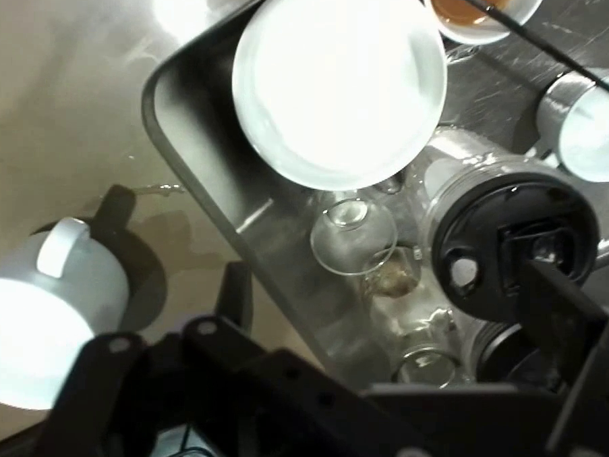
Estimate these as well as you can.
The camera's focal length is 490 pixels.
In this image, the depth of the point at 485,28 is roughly 37 centimetres.
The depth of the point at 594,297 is 54 centimetres.
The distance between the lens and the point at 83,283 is 27 centimetres.
